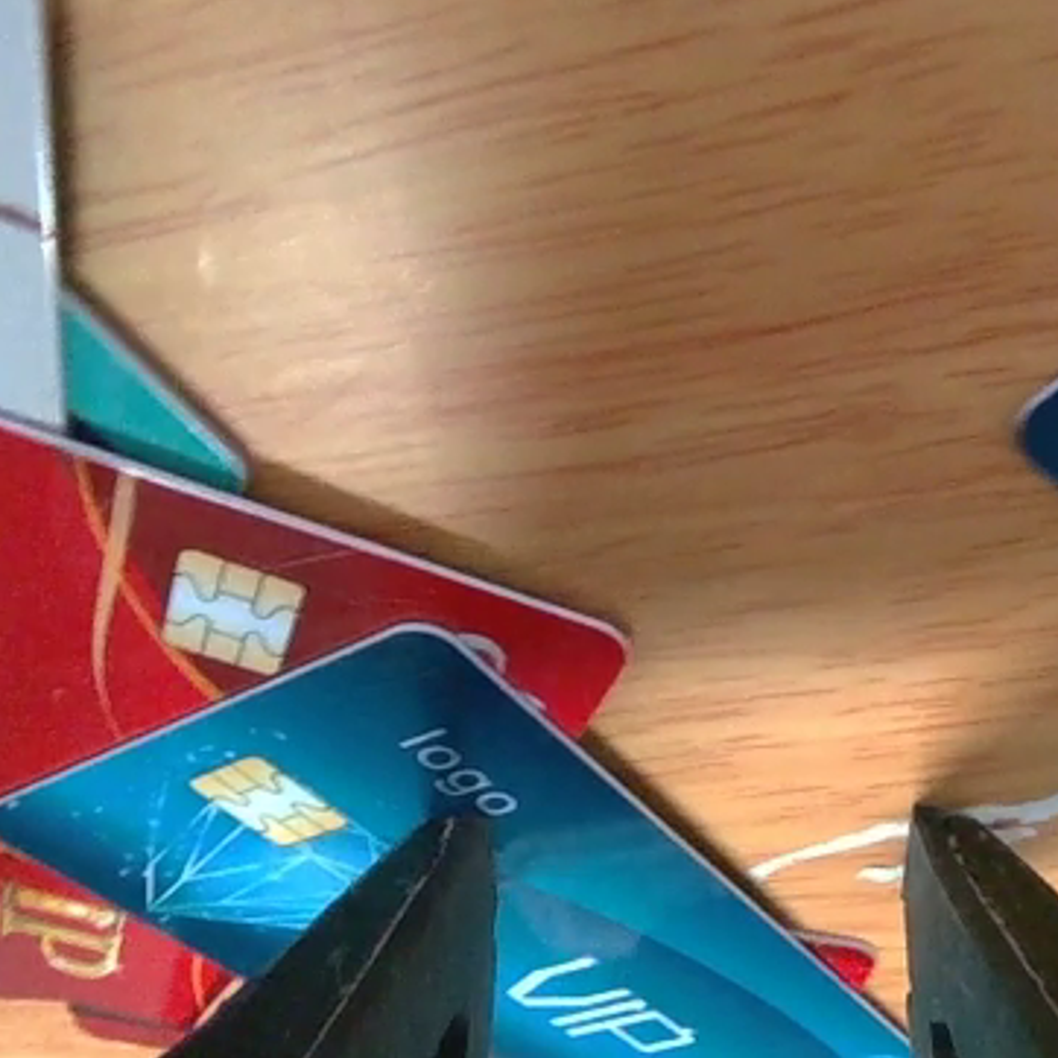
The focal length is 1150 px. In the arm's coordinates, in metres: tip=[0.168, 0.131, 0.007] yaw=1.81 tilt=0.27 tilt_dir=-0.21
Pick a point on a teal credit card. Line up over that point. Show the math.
Teal credit card: at (124, 407)
Going straight down, the gripper lands at: (700, 858)
Error right in the image ~ -0.035 m
Error up in the image ~ 0.046 m
Image right, in the arm's axes = (cos(yaw), sin(yaw)) = (cos(1.81), sin(1.81)) = (-0.237, 0.972)
Image up, in the arm's axes = (-sin(yaw), cos(yaw)) = (-0.972, -0.237)
Move = error right * image right + error up * image up = -0.035 * (-0.237, 0.972) + 0.046 * (-0.972, -0.237) = (-0.036, -0.045) m
Goal = tip + move = (0.168, 0.131) + (-0.036, -0.045) = (0.132, 0.086) m
Distance to move = sqrt((-0.036)**2 + (-0.045)**2) = 0.058 m
Lined up already (within 0.02 m)? 0.058 >= 0.02, so no
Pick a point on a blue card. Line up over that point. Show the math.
Blue card: at (661, 1012)
Going straight down, the gripper lands at: (700, 858)
Error right in the image ~ -0.004 m
Error up in the image ~ -0.028 m
Image right, in the arm's axes = (cos(yaw), sin(yaw)) = (cos(1.81), sin(1.81)) = (-0.237, 0.972)
Image up, in the arm's axes = (-sin(yaw), cos(yaw)) = (-0.972, -0.237)
Move = error right * image right + error up * image up = -0.004 * (-0.237, 0.972) + (-0.028) * (-0.972, -0.237) = (0.028, 0.003) m
Goal = tip + move = (0.168, 0.131) + (0.028, 0.003) = (0.196, 0.134) m
Distance to move = sqrt(0.028**2 + 0.003**2) = 0.028 m
Lined up already (within 0.02 m)? 0.028 >= 0.02, so no
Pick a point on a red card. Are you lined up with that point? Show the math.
Red card: at (39, 597)
Going straight down, the gripper lands at: (700, 858)
Error right in the image ~ -0.046 m
Error up in the image ~ 0.029 m
Image right, in the arm's axes = (cos(yaw), sin(yaw)) = (cos(1.81), sin(1.81)) = (-0.237, 0.972)
Image up, in the arm's axes = (-sin(yaw), cos(yaw)) = (-0.972, -0.237)
Move = error right * image right + error up * image up = -0.046 * (-0.237, 0.972) + 0.029 * (-0.972, -0.237) = (-0.017, -0.052) m
Goal = tip + move = (0.168, 0.131) + (-0.017, -0.052) = (0.151, 0.079) m
Distance to move = sqrt((-0.017)**2 + (-0.052)**2) = 0.055 m
Lined up (within 0.02 m)? 0.055 >= 0.02, so no
